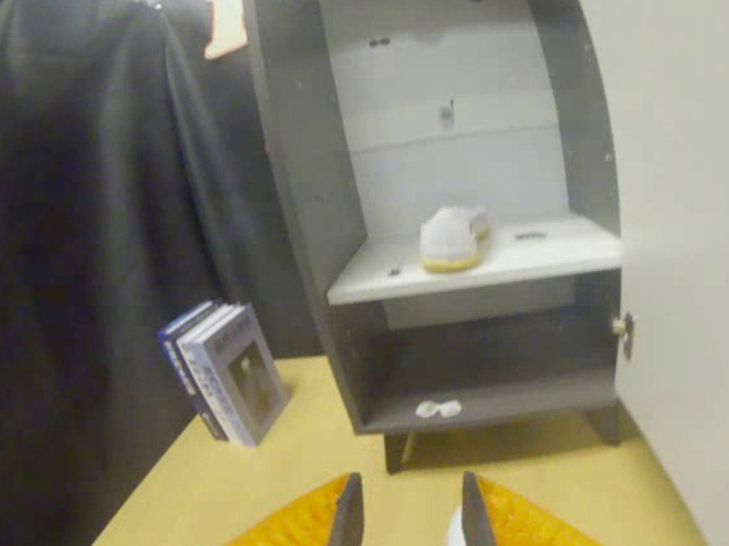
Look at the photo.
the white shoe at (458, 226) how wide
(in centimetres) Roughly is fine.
I'd say 7 cm.
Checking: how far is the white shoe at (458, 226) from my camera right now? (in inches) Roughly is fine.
Estimated at 17 in.
